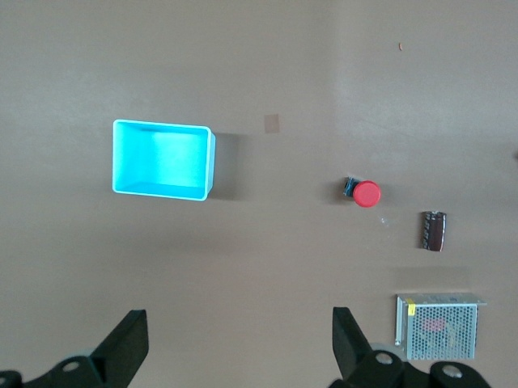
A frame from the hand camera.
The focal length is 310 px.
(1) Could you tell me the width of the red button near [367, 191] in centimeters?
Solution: 3.9 cm.
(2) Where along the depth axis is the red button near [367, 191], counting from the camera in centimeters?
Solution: 44.2 cm.
